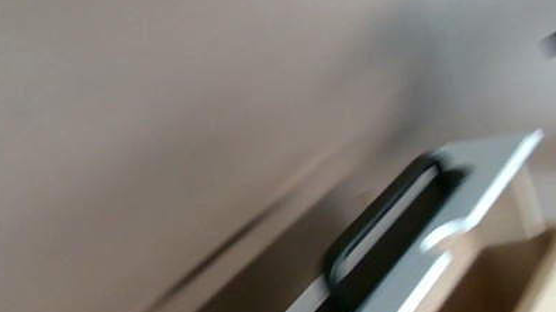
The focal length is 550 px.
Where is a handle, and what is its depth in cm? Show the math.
Pixel: (351, 290)
Edge pixels: (356, 219), (400, 255)
Size in the image = sqrt((400 - 356)**2 + (255 - 219)**2) = 57 px
True size ~ 3.8 cm
Depth = focal length * true size / size in the image = 550 * 3.8 / 57 = 36.7 cm
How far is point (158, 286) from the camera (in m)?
0.43
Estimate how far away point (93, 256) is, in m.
0.40
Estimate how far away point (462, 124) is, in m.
0.77
